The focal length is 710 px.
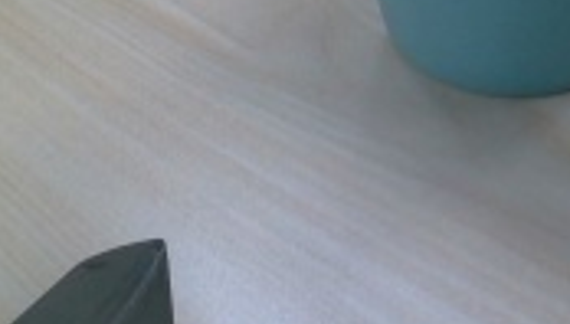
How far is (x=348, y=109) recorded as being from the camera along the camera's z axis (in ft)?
0.612

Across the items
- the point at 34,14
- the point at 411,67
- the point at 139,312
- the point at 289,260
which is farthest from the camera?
the point at 34,14

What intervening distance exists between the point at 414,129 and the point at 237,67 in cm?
5.6

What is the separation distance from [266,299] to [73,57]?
0.108 metres

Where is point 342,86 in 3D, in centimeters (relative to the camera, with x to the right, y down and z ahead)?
(1.6, -2.0, 19.2)

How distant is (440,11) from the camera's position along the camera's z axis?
165mm

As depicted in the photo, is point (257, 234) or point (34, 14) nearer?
point (257, 234)

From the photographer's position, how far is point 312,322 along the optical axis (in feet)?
0.486

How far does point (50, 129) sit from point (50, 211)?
0.029m

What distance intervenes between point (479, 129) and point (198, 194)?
0.233 feet

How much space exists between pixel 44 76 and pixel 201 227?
0.262 ft

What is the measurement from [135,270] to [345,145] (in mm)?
96

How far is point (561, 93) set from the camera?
0.574 ft

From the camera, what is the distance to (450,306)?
0.144 meters

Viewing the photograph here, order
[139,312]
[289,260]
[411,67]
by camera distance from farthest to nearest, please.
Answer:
[411,67]
[289,260]
[139,312]

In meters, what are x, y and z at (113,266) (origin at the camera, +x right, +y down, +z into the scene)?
(-0.021, 0.013, 0.091)

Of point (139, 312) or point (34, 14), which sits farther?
point (34, 14)

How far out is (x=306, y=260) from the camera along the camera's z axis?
159mm

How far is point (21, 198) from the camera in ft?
0.621

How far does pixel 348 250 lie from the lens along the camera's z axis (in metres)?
0.158

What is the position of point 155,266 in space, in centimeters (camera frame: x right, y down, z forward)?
(-1.6, 1.4, 9.3)

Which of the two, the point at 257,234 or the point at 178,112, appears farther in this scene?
the point at 178,112

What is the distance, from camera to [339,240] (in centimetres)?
16.0
